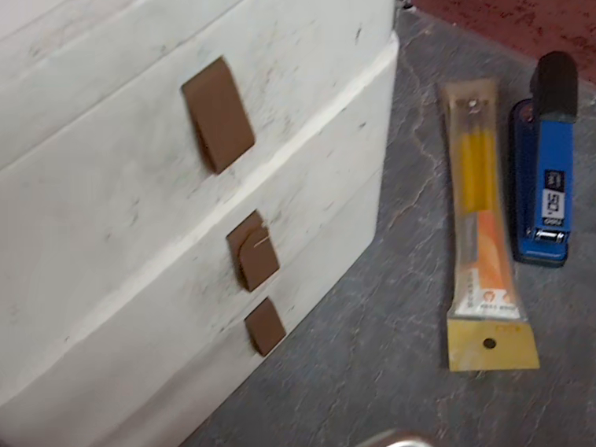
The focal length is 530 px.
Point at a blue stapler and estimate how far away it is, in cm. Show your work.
Location: (541, 120)
Opposite edges: (537, 263), (546, 54)
Apparent size = sqrt((546 - 537)^2 + (263 - 54)^2) = 209 px
True size ≈ 15.2 cm
Depth = focal length * true size / apparent size = 530 * 15.2 / 209 = 38.5 cm
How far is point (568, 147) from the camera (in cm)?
37.1
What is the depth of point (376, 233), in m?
0.406
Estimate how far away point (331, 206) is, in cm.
31.1
